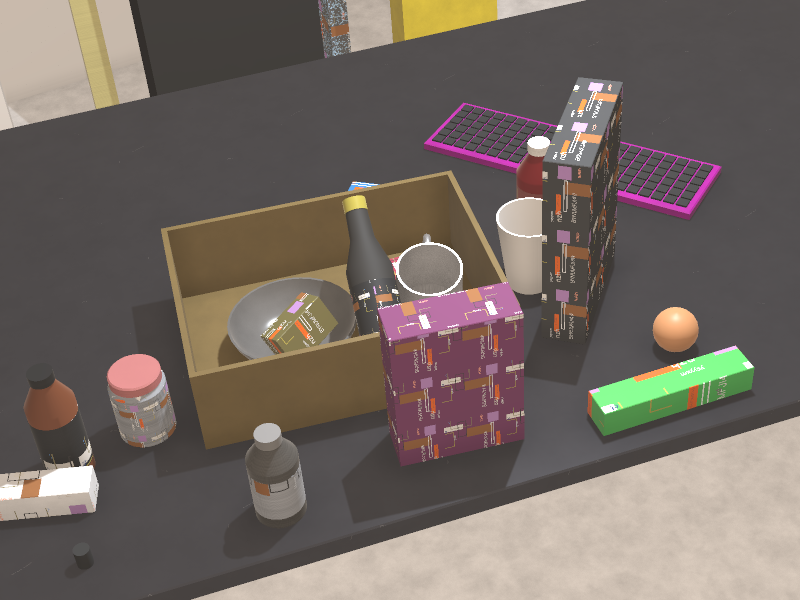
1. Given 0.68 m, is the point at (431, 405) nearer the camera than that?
No
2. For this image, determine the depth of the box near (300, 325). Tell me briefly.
1.61 m from the camera.
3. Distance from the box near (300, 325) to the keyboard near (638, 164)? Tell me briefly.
I get 0.64 m.
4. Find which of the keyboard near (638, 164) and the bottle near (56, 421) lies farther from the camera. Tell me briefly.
The farther one is the keyboard.
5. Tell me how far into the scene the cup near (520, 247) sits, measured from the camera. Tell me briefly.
I'd say 1.71 m.
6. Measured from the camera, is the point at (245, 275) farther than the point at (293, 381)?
Yes
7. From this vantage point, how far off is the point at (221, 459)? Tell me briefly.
Around 1.58 m.
